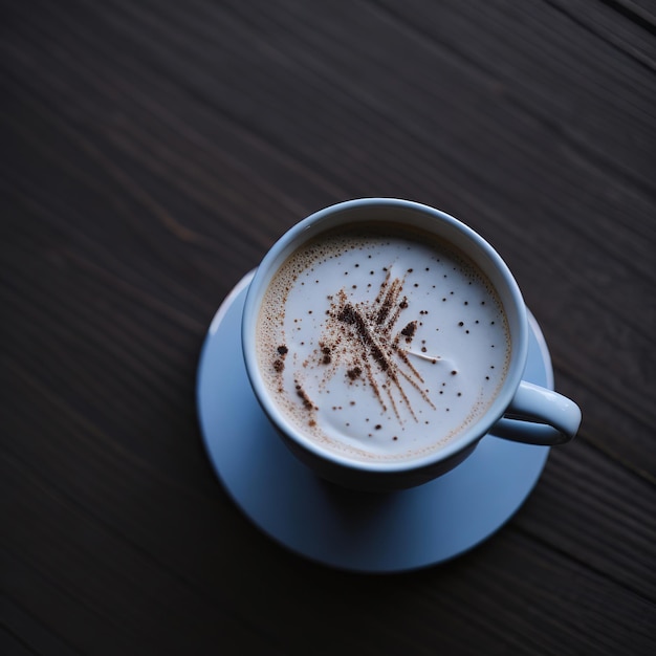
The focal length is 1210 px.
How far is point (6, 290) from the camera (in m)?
0.474
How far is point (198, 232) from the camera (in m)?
0.475
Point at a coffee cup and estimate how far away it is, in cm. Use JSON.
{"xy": [393, 346], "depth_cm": 40.1}
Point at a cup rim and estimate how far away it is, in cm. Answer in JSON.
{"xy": [467, 432], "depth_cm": 38.1}
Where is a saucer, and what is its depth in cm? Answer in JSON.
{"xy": [345, 510], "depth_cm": 43.2}
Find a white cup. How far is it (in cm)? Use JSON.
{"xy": [500, 415], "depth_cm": 37.9}
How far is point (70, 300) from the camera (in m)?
0.472
